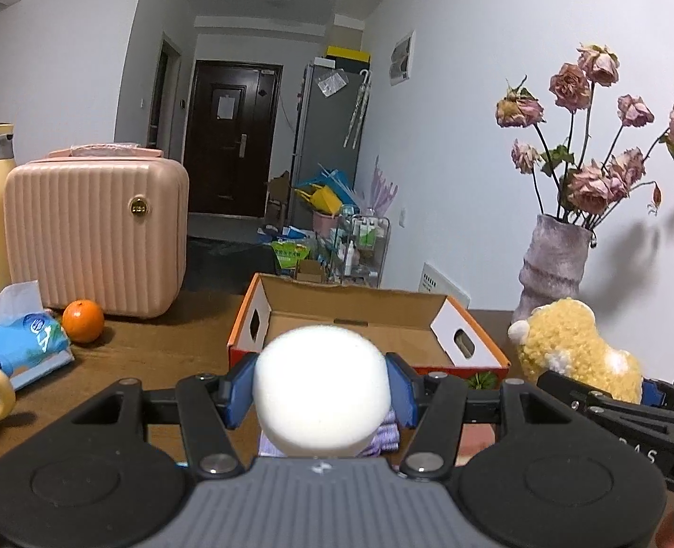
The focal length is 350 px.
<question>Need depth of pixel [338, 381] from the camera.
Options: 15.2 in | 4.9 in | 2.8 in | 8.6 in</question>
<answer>4.9 in</answer>
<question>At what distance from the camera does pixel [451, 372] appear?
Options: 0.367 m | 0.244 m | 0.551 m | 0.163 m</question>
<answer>0.367 m</answer>
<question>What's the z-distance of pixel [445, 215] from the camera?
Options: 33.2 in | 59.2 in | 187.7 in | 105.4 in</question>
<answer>59.2 in</answer>
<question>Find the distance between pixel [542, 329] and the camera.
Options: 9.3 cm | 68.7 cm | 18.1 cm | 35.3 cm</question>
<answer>18.1 cm</answer>
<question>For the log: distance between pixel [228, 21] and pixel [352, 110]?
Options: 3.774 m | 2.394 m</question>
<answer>2.394 m</answer>
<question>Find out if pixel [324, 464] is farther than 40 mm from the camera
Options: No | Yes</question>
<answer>Yes</answer>
